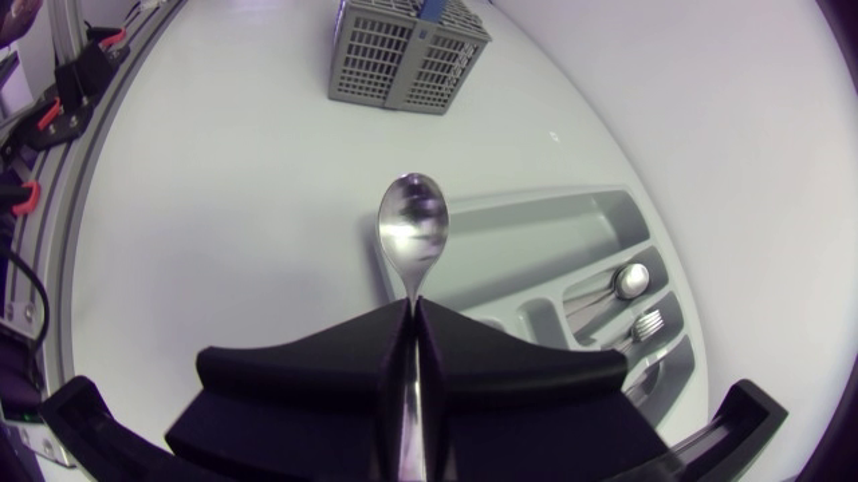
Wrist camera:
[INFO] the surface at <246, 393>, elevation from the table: 15.9 centimeters
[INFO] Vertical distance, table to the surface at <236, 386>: 15.9 centimeters
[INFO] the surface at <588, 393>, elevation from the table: 17.9 centimeters
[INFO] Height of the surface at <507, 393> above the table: 17.5 centimeters
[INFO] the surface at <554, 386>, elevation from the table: 17.8 centimeters
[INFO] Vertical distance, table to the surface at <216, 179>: 0.0 centimeters
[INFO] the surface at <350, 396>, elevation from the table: 16.6 centimeters
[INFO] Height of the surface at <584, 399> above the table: 17.8 centimeters
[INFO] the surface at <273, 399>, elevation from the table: 15.9 centimeters
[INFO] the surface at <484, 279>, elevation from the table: 0.0 centimeters
